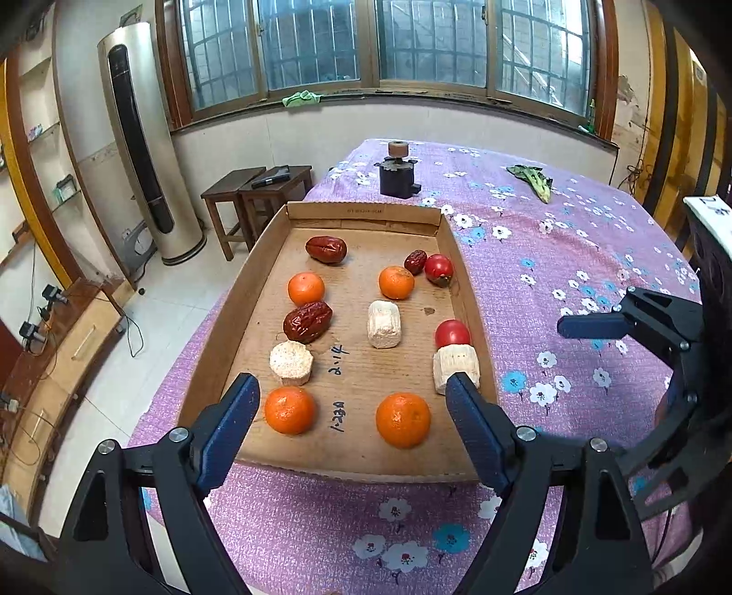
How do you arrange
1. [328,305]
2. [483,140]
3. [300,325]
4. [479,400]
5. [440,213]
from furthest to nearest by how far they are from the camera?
[483,140] > [440,213] > [328,305] > [300,325] > [479,400]

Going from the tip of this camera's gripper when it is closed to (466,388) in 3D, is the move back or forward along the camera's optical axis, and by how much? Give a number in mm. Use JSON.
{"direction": "back", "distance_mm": 33}

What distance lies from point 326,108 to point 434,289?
1.372 m

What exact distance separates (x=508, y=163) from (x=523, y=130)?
30.44 inches

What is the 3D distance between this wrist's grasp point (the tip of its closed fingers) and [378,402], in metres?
0.078

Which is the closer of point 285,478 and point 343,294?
point 285,478

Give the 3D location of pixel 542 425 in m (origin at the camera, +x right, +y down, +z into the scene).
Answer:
(0.150, 0.099, 0.169)

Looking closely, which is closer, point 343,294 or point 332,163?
point 343,294

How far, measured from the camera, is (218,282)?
151.1 cm

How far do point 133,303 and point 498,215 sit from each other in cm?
196.6

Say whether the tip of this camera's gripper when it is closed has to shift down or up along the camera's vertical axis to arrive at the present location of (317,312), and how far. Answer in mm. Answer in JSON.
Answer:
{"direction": "up", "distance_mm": 25}

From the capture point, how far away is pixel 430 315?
0.256 m

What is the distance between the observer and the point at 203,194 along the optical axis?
132.6 centimetres

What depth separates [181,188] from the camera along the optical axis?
1.531 m

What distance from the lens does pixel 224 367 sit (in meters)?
0.209

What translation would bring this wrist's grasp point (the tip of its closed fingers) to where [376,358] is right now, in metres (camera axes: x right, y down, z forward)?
(0.020, 0.012, 0.091)

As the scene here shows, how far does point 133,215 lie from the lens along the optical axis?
1.480m

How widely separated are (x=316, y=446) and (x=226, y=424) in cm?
11.1

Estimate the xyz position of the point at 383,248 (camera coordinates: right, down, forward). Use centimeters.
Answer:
(3.7, -6.1, 32.9)

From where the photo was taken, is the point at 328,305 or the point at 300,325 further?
the point at 328,305

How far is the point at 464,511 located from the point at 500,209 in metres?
0.396

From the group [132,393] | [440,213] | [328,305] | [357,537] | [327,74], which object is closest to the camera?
[357,537]

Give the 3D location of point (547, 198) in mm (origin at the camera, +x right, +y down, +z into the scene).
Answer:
(387, -202, 433)

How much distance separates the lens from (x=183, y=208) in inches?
62.53

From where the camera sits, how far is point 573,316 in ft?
0.484

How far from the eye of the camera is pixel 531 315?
0.248 metres

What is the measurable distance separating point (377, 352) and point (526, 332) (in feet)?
0.492
